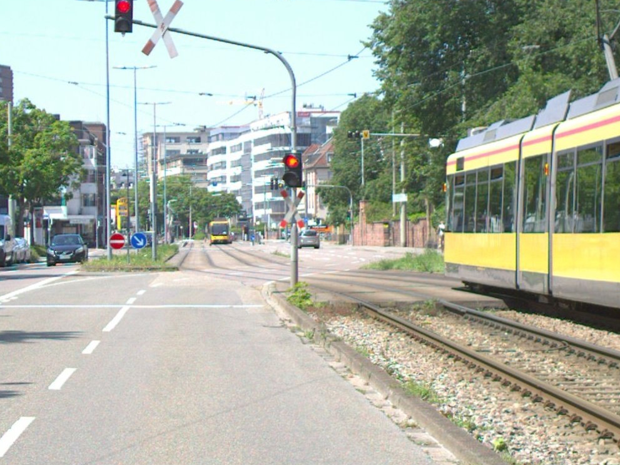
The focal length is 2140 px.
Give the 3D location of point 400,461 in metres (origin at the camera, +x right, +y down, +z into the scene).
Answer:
(0.58, 1.47, 13.84)

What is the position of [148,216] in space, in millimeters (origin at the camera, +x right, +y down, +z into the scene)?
(-5842, -555, 77448)

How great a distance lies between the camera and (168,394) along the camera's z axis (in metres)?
19.4

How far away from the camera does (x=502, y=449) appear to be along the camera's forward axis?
14238 mm

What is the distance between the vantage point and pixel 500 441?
1474cm

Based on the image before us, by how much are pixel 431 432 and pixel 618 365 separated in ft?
26.4

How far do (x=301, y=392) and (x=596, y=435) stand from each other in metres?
4.46

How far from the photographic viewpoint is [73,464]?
45.0 feet

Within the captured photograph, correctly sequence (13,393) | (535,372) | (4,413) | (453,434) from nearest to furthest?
1. (453,434)
2. (4,413)
3. (13,393)
4. (535,372)

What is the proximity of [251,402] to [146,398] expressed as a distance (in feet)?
3.40

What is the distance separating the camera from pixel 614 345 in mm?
27208

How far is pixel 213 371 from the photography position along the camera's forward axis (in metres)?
22.6

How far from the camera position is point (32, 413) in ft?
56.6

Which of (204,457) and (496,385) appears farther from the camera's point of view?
(496,385)

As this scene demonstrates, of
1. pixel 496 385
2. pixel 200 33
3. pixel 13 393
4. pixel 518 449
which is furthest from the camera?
pixel 200 33

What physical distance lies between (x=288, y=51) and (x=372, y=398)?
27.1m

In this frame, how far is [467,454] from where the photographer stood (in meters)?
14.1

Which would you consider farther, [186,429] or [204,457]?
[186,429]

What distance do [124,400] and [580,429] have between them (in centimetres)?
423

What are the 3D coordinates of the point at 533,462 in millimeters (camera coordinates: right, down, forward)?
(1405, 1438, 13528)

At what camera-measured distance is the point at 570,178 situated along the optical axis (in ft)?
111

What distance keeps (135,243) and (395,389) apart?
191 ft
